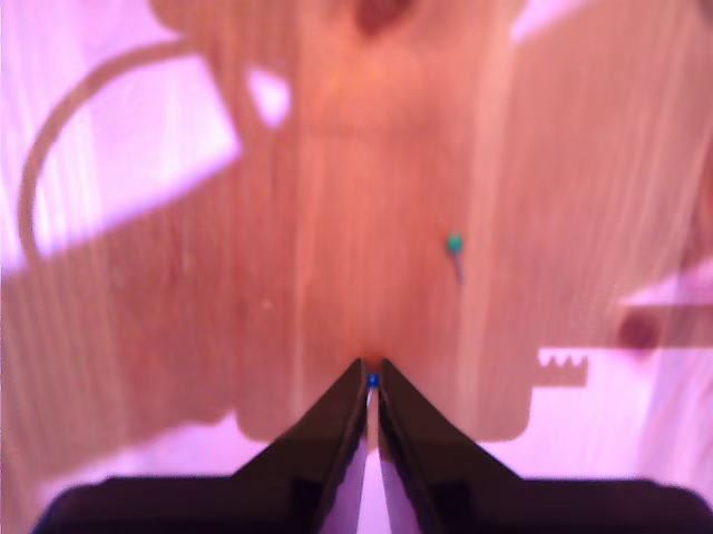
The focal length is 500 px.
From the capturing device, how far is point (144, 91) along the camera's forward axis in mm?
111

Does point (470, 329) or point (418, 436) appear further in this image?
point (470, 329)

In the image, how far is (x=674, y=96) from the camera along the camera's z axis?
11.2cm

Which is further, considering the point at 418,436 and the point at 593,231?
the point at 593,231

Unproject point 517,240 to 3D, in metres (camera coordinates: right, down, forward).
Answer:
(0.037, -0.007, 0.122)

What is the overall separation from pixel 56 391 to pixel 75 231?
0.045 metres

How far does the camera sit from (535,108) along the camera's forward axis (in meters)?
0.112

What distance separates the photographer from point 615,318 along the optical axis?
128 millimetres

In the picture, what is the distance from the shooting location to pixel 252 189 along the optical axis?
117mm

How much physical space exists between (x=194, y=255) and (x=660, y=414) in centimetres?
13.0

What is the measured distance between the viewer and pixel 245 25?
10.7 centimetres

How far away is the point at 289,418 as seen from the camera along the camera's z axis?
0.137 metres

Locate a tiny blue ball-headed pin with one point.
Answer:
[373, 381]

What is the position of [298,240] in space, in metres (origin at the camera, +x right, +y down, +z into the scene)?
(-0.016, -0.007, 0.121)

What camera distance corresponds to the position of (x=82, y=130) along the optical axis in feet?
0.371

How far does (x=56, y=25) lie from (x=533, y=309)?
0.126 meters

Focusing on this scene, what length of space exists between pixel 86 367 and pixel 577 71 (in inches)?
5.46
